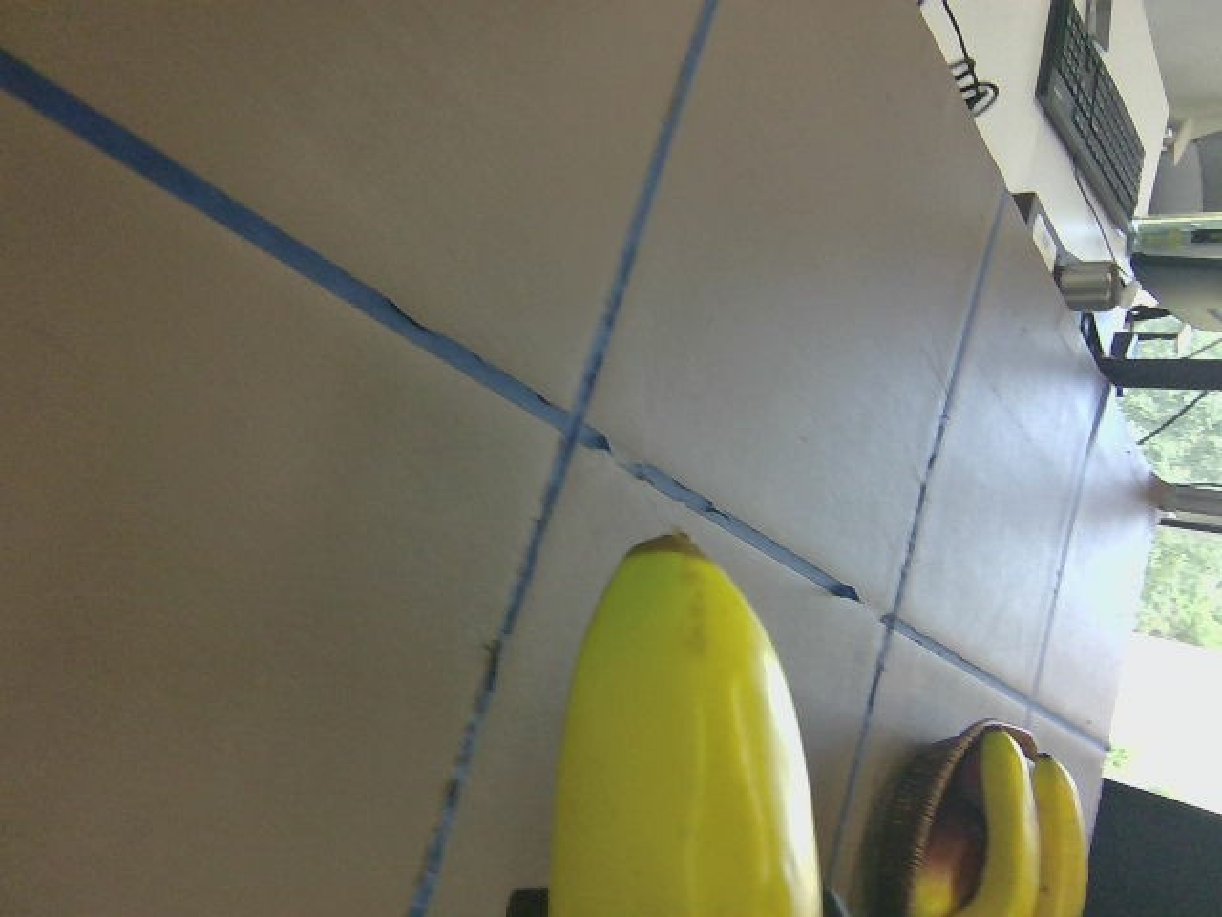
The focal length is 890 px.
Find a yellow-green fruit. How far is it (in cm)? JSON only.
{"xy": [684, 820], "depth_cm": 12.6}
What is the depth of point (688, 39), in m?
0.459
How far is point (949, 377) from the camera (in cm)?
74.8
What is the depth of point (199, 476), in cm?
30.4
